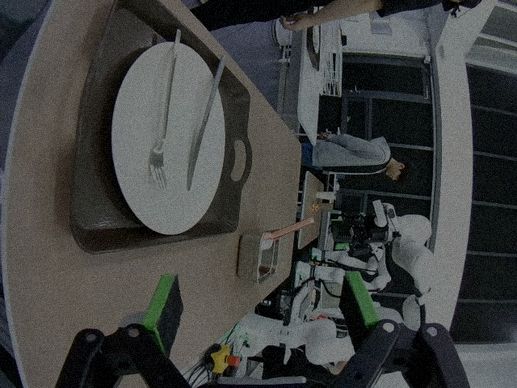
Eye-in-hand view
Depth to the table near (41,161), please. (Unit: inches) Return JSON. {"result_in": 8.2}
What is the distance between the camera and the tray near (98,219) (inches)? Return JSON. {"result_in": 11.1}
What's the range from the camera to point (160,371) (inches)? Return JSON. {"result_in": 3.2}
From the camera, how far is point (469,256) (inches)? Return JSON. {"result_in": 134.2}
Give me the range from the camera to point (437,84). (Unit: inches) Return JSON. {"result_in": 143.0}
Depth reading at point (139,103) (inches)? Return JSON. {"result_in": 11.8}
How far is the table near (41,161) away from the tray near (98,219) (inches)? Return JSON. {"result_in": 3.7}
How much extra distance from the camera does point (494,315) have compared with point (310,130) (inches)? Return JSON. {"result_in": 64.9}
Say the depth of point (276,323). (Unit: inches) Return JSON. {"result_in": 43.9}
